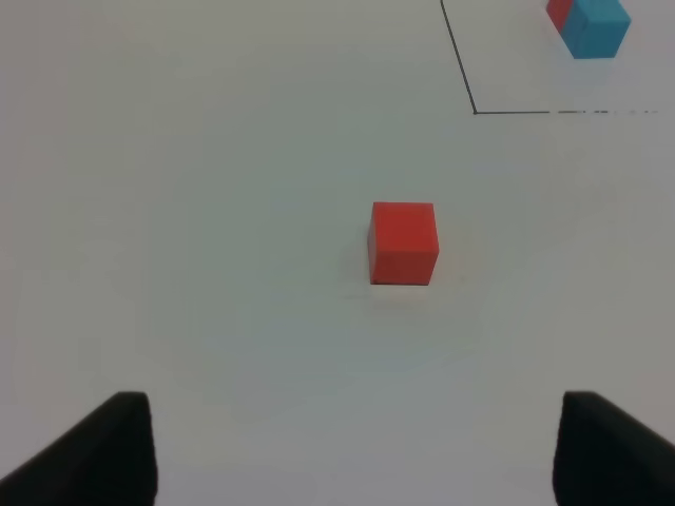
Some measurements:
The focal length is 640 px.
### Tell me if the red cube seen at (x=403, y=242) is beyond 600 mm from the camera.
no

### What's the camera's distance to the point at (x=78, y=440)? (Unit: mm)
The distance between the lens and the point at (x=78, y=440) is 103 mm.

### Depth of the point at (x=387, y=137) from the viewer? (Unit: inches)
Measured from the camera, the point at (x=387, y=137) is 19.5 in away.

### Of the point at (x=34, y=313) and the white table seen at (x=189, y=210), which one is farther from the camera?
Measured from the camera, the farther of the white table seen at (x=189, y=210) and the point at (x=34, y=313) is the white table seen at (x=189, y=210).

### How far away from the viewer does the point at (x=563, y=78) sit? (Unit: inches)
The point at (x=563, y=78) lies at roughly 22.1 in from the camera.

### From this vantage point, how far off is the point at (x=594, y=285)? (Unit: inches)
The camera is separated from the point at (x=594, y=285) by 16.4 in.

